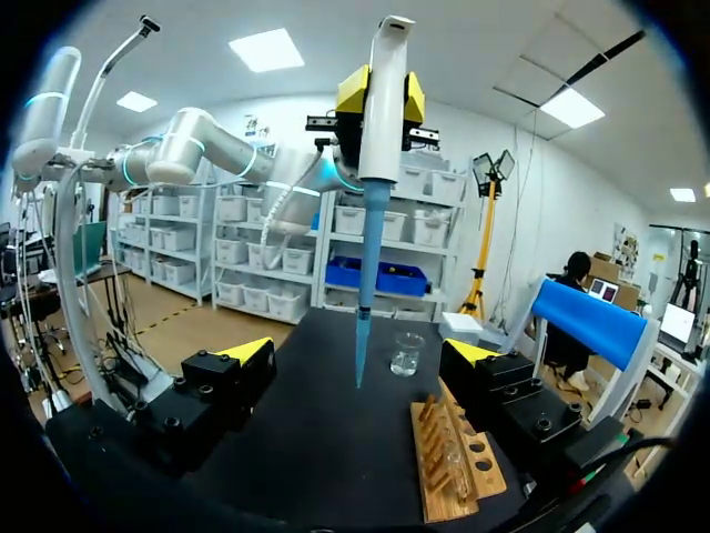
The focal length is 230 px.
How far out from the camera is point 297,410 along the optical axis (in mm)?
326

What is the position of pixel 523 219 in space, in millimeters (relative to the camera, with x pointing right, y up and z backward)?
(1935, 472, -2263)

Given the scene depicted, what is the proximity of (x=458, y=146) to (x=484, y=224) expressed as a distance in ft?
3.028

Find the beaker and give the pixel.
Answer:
(405,352)

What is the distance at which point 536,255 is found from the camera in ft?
7.527

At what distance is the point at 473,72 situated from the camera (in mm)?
1452

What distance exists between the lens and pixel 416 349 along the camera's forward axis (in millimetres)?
453

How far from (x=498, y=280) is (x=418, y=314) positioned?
1.068 meters

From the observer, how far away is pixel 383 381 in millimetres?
444

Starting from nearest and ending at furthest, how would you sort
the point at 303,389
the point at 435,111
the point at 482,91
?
the point at 303,389
the point at 482,91
the point at 435,111

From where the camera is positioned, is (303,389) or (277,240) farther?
(277,240)

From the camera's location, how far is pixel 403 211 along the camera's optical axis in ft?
7.406

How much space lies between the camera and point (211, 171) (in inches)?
80.69

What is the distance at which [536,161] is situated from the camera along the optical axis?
215.2 cm

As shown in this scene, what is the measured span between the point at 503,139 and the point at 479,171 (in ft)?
2.921

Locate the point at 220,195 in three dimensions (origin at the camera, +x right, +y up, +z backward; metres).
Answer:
(-1.355, 0.612, -1.927)

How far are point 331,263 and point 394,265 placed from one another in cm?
65.1

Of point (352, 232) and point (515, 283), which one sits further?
point (515, 283)
